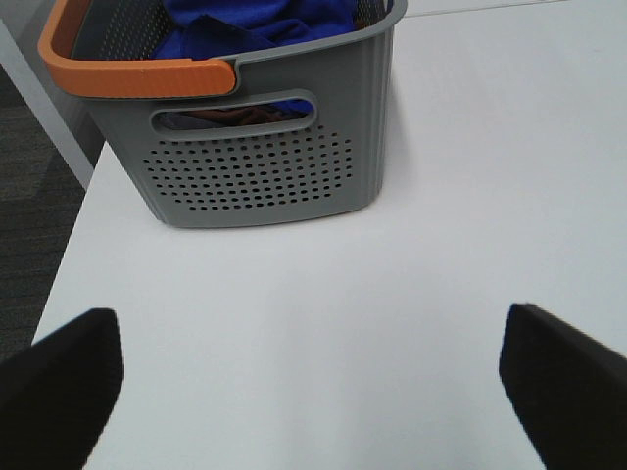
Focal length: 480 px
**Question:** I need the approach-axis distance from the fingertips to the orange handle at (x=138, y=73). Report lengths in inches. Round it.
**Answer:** 9 in.

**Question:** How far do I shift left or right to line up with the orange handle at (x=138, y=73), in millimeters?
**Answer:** Left 108 mm.

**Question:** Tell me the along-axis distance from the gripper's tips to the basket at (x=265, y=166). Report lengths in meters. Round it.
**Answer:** 0.28 m.

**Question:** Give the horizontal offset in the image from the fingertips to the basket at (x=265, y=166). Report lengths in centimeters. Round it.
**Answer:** Left 3 cm.

